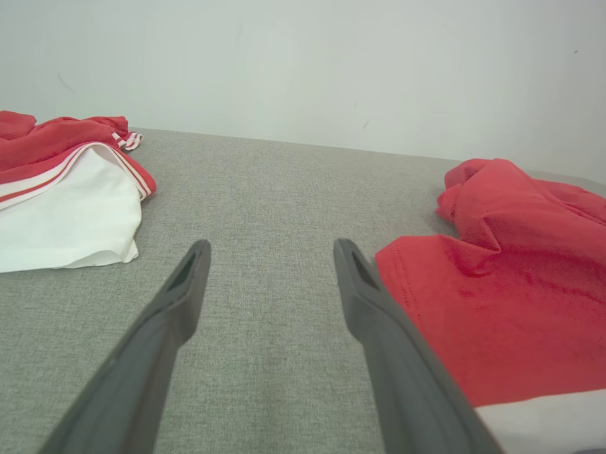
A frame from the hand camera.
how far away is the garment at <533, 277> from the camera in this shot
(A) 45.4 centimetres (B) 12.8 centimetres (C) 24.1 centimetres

(C) 24.1 centimetres

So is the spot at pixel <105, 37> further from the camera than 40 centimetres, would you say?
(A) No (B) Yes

(B) Yes

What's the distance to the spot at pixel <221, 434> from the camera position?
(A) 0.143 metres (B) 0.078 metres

(A) 0.143 metres

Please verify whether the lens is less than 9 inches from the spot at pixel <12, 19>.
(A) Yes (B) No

(B) No

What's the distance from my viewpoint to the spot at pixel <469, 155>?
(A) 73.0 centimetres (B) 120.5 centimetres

(A) 73.0 centimetres

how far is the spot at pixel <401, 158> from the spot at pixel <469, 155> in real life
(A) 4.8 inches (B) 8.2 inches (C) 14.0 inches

(C) 14.0 inches

